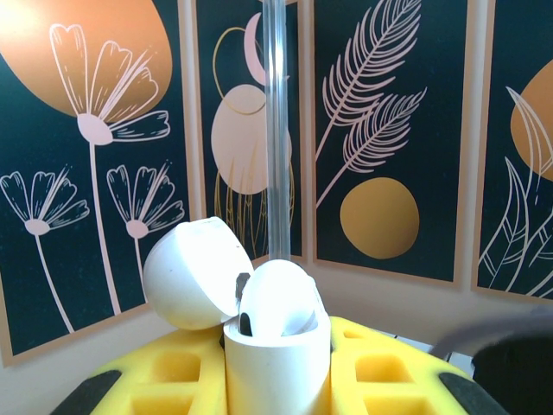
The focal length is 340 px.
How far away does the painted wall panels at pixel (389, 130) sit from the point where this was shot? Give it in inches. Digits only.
27.8

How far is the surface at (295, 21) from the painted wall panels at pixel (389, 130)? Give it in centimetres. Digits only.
34.4

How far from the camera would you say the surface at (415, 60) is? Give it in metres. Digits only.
0.657

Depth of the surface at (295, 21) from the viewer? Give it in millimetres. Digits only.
793

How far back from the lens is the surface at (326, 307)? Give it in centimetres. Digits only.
84.7

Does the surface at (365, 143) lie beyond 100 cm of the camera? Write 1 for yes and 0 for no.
0

